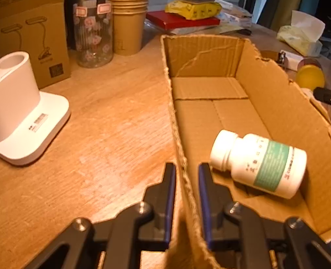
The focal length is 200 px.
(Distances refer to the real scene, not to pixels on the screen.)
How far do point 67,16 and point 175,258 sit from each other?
0.41 meters

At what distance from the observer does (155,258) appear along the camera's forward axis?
0.404ft

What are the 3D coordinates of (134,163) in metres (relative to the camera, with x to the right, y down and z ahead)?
(-0.028, 0.027, 0.181)

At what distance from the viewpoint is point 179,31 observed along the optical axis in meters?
0.41

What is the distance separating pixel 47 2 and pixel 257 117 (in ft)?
1.01

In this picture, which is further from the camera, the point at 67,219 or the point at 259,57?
the point at 259,57

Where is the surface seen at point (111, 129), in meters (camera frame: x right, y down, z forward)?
(-0.058, -0.005, 0.209)

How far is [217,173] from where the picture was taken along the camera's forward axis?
0.568ft

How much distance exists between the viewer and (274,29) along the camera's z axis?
0.97 m

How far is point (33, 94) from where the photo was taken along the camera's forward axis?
0.638ft

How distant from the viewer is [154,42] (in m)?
0.39

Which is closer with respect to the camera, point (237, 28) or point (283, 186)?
point (283, 186)

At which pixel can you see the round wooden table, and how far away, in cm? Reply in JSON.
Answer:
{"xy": [88, 137], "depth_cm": 19.8}

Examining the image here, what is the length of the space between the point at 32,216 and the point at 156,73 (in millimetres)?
253

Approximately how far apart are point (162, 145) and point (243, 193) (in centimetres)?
9.0

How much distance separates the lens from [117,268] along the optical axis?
0.05 metres

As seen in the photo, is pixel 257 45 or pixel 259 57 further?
pixel 257 45

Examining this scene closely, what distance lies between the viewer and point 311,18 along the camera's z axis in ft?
1.27

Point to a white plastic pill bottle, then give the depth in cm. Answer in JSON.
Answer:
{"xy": [258, 165], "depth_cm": 13.6}
